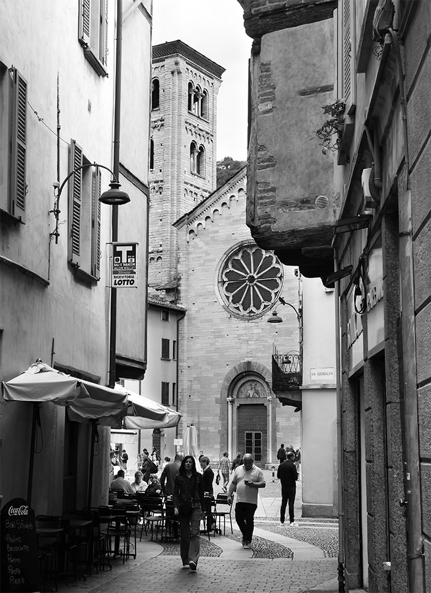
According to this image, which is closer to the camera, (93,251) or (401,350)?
(401,350)

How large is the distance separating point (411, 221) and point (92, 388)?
6539 mm

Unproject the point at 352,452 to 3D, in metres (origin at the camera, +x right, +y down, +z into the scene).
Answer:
(1.50, 1.71, 9.44)

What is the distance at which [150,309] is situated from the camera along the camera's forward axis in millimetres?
47500

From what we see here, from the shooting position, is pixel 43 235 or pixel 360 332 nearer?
pixel 360 332

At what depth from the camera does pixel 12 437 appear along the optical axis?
1049 centimetres

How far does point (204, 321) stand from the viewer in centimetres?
4922

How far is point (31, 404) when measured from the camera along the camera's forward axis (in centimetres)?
1126

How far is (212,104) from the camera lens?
209ft

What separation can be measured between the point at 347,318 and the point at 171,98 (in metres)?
51.8

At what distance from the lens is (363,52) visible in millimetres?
6605

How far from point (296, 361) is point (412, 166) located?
42987 mm

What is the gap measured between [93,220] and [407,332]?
10367 mm

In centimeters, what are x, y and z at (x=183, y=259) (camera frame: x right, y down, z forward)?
(-185, -213, 5025)

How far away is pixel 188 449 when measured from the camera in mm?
31500

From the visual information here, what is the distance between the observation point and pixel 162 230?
5638 cm

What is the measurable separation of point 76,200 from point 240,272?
3558cm

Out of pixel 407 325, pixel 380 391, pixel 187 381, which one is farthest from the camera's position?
pixel 187 381

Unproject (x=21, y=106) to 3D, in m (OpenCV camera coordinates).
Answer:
(-2.42, -2.36, 10.77)

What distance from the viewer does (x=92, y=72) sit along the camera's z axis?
48.0 ft

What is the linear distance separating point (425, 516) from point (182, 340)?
4520cm

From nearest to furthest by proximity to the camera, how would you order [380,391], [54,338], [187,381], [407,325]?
[407,325] < [380,391] < [54,338] < [187,381]

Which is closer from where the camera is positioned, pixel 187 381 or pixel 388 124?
pixel 388 124
